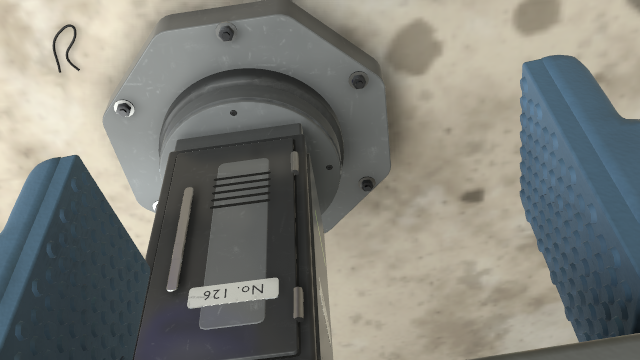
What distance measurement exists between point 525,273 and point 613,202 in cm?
109.2

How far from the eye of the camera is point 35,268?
0.335 feet

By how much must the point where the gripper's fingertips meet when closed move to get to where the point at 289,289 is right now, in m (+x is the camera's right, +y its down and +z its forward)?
(-0.025, 0.096, 0.403)

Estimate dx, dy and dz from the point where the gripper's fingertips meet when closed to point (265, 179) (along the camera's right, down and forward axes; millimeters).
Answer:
(-56, 0, 519)

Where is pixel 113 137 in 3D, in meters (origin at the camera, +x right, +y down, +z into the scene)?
(-0.276, -0.057, 0.820)

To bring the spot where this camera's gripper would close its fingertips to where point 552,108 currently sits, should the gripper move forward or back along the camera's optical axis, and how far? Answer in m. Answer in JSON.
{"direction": "back", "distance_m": 0.029}

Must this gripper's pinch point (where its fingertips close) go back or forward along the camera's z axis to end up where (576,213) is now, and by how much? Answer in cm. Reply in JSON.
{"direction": "back", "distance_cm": 3.5}

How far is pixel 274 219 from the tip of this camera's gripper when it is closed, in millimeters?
476

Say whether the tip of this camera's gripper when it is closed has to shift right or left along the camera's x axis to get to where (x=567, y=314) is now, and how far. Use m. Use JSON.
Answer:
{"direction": "right", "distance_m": 0.047}

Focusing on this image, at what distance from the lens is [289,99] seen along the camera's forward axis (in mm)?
742

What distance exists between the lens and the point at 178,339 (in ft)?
1.673

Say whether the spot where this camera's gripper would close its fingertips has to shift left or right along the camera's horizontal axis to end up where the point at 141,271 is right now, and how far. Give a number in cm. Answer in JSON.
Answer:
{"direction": "left", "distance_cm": 4.0}

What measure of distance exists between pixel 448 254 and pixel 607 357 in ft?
3.387

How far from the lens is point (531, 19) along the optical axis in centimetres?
78.7

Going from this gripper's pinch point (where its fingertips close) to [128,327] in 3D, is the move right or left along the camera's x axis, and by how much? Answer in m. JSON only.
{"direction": "left", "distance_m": 0.039}

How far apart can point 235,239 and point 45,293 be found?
48.7 cm

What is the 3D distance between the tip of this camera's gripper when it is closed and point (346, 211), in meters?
0.799

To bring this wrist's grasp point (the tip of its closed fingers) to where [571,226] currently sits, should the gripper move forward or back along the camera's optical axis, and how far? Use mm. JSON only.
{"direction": "back", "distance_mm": 30}

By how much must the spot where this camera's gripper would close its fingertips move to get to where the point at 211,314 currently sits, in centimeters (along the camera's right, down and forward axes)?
(-9.1, 11.5, 39.2)

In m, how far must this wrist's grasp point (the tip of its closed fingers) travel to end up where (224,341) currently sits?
0.401
